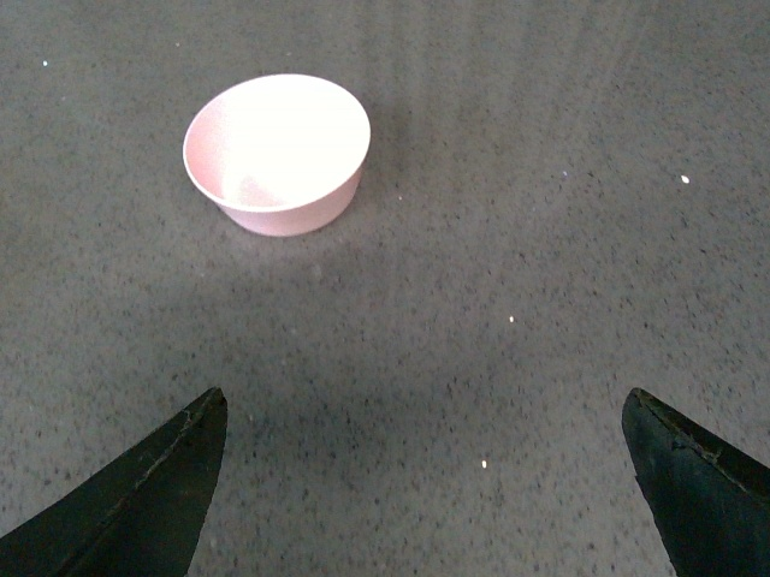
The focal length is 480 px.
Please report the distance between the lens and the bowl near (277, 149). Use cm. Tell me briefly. Approximately 34.9cm.
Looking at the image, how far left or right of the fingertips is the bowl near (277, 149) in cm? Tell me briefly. For the bowl near (277, 149): 8.8cm left.
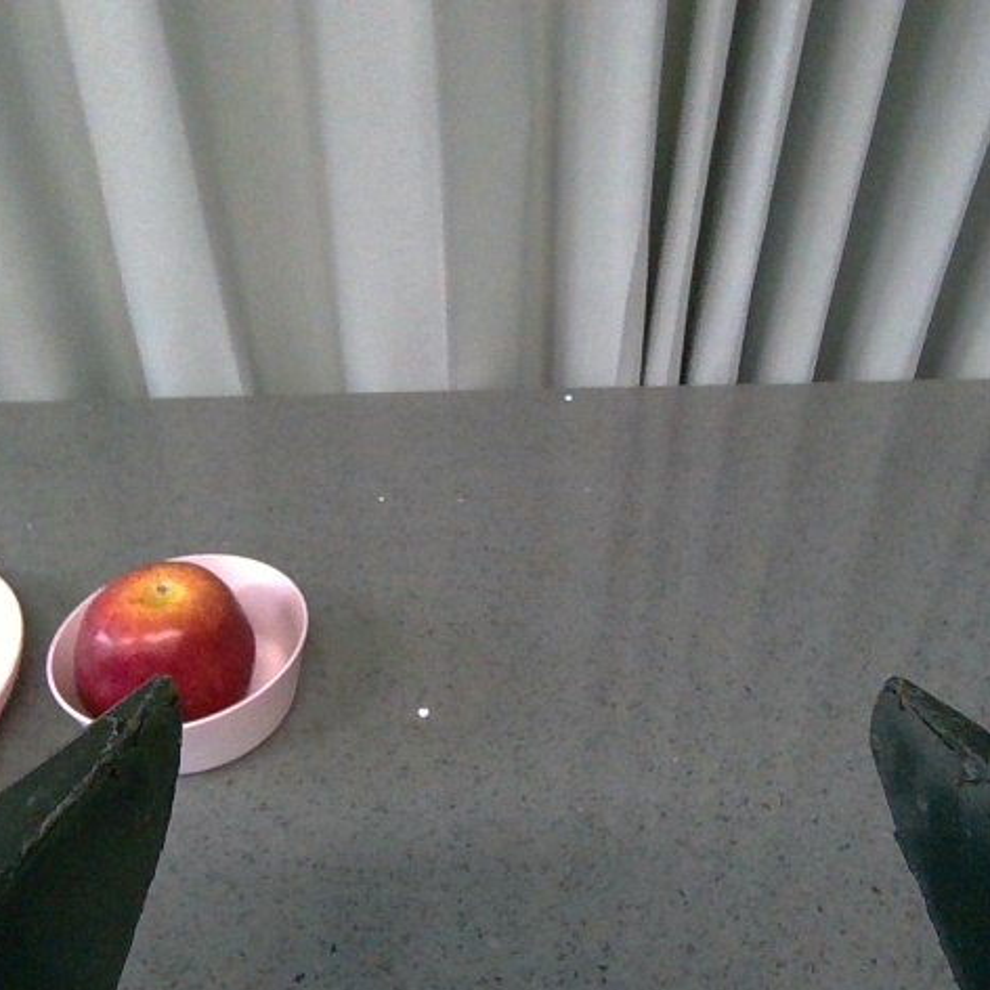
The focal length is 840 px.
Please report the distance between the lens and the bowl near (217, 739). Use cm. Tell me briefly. Approximately 35.4cm.
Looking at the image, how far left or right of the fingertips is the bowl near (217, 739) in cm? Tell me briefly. For the bowl near (217, 739): 11.1cm left.
